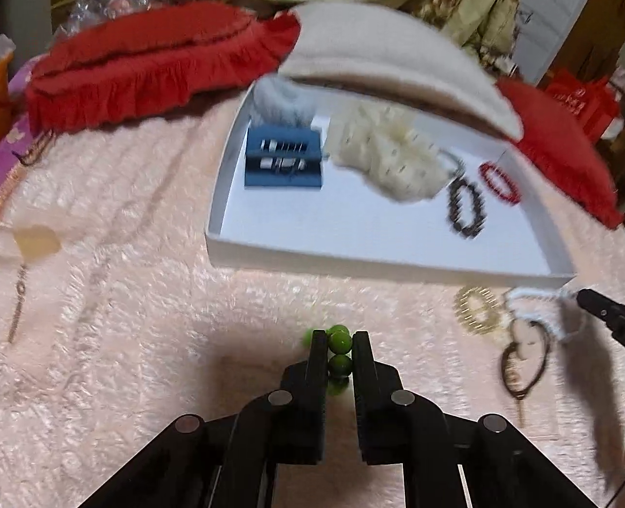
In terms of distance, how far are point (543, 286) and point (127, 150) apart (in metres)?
0.42

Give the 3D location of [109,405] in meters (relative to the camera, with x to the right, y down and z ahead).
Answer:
(-0.117, 0.082, 0.125)

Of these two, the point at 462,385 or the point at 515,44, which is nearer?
the point at 462,385

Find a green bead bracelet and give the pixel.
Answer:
(340, 339)

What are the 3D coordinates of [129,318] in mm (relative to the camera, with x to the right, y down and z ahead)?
(-113, 37, 156)

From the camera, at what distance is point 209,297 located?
175mm

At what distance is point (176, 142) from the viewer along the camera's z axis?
250 mm

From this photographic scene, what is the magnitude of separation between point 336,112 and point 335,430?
0.990 feet

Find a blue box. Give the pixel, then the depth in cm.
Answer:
(284,159), 22.8 cm

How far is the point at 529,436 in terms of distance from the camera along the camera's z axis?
0.15m

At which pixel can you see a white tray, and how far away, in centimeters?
[381,263], 18.4 centimeters

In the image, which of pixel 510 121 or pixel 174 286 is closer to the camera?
pixel 174 286

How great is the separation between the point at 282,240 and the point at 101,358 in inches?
5.71

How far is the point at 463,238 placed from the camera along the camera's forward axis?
246mm

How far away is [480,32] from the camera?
2.262 feet

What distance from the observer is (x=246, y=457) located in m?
0.05

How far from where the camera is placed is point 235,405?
14.3 centimetres

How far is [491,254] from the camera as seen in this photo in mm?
243

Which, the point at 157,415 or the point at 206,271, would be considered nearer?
the point at 157,415

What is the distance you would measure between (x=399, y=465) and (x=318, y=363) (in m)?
0.10
